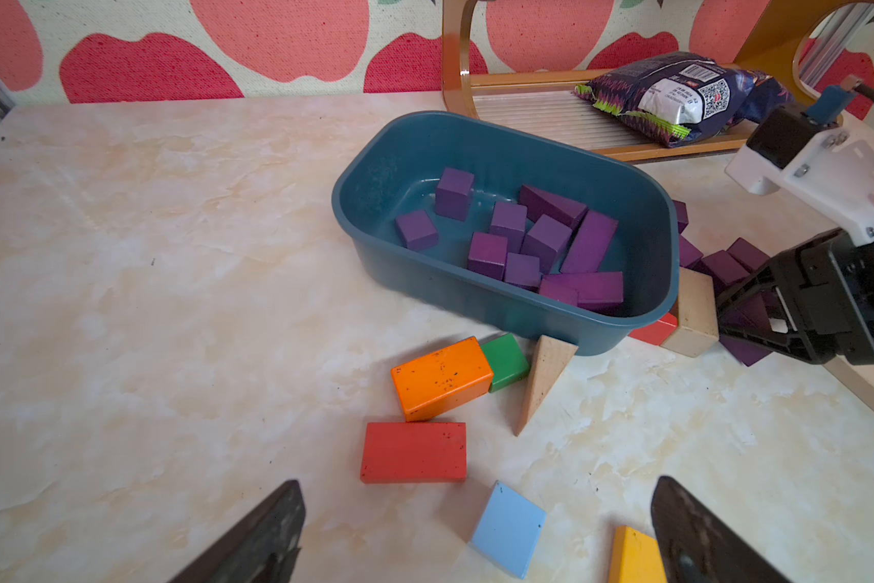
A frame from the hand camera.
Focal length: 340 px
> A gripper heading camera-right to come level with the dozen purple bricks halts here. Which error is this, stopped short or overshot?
Stopped short.
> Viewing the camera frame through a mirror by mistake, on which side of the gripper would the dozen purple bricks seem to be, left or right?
Left.
